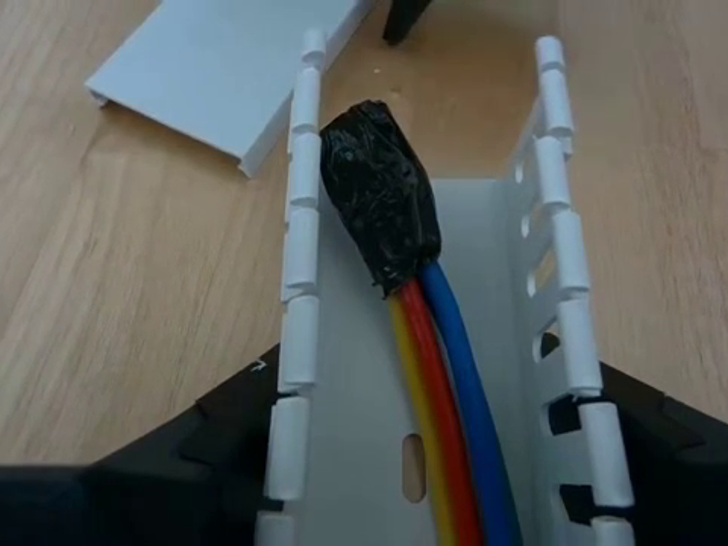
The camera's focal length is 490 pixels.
How far off is the surface at <50, 164> from whoever took this picture?
1: 0.131 m
2: 0.227 m
1: 0.131 m
Distance of the surface at <179, 125> from the lens?
1: 0.079 m
2: 0.130 m
3: 0.047 m
2: 0.130 m
Estimate the distance from the camera to the surface at <522, 320>.
1: 0.216 m
2: 0.109 m
3: 0.428 m
2: 0.109 m
How far are the surface at <5, 78> and the surface at <522, 320> from each other?
1: 0.158 m
2: 0.078 m
1: 0.158 m
